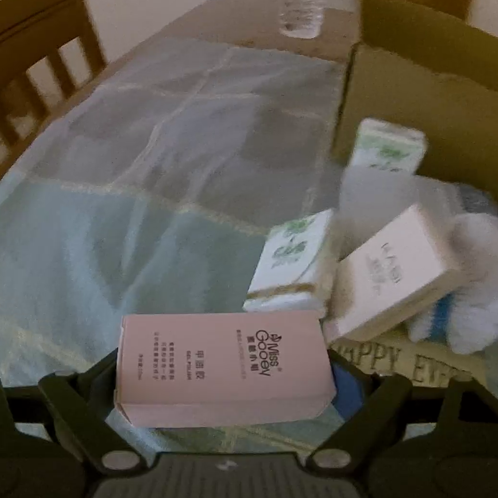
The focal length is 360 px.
Suppose a robot drags the cardboard box @ column 408, row 265 a little to the left. Relative to the image, is that away from the centre or toward the centre?
[A] away from the centre
[B] toward the centre
B
If you kept only the pixel columns with index below width / 2, would the cardboard box @ column 408, row 265 still be visible?
[A] yes
[B] no
B
